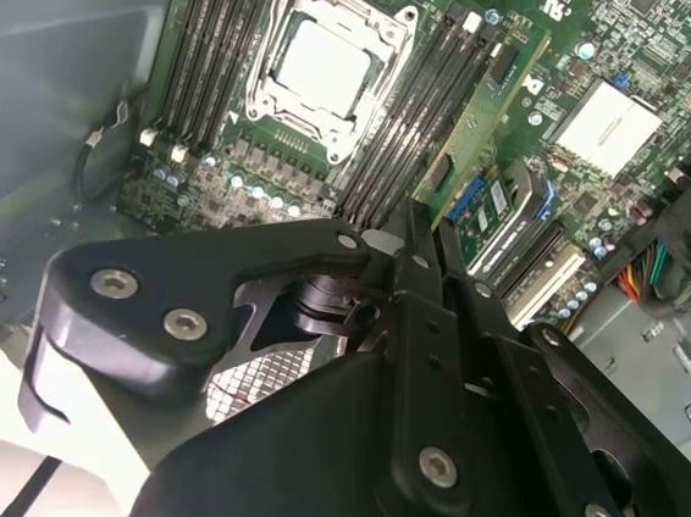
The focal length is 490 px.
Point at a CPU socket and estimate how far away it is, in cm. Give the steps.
Location: (332, 57)
Edge pixels: (260, 44), (390, 91)
Apparent size = sqrt((390 - 260)^2 + (91 - 44)^2) = 138 px
Actual size ≈ 7.8 cm
Depth = focal length * actual size / apparent size = 490 * 7.8 / 138 = 27.7 cm
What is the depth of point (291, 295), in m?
0.113
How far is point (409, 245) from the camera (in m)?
0.132
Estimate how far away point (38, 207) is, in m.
0.245
